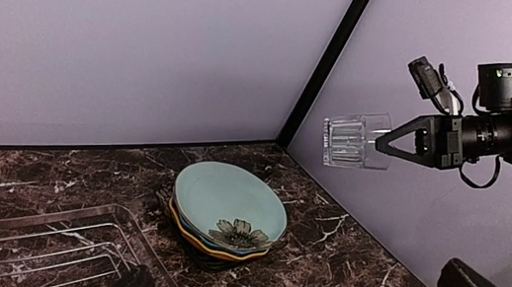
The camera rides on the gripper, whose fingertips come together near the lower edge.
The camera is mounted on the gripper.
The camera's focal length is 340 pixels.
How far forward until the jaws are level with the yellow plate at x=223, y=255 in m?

0.272

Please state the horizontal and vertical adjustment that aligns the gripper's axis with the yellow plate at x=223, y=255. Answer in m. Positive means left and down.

(+0.104, +0.304)

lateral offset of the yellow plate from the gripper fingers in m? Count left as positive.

+0.104

